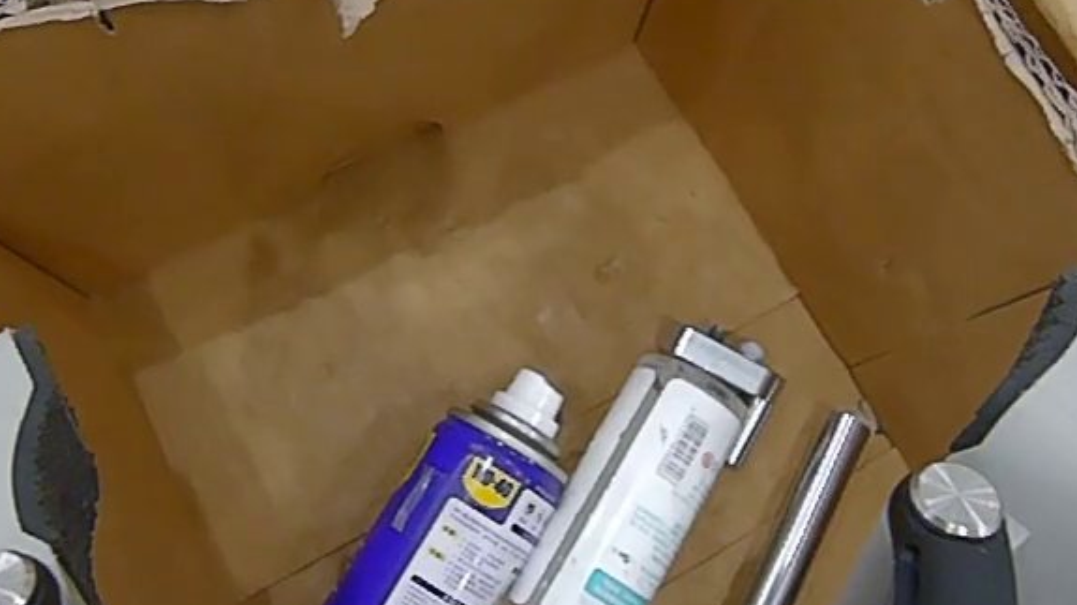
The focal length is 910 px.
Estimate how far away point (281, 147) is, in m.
0.281
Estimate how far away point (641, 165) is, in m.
0.334
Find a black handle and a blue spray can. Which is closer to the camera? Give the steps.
Black handle: at (789, 559), depth ≈ 29.1 cm
Blue spray can: at (431, 579), depth ≈ 25.0 cm
Depths: 25.0 < 29.1
Answer: blue spray can
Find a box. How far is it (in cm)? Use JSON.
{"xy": [830, 34], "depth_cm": 24.8}
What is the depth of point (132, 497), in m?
0.257
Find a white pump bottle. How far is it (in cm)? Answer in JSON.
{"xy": [607, 538], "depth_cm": 26.2}
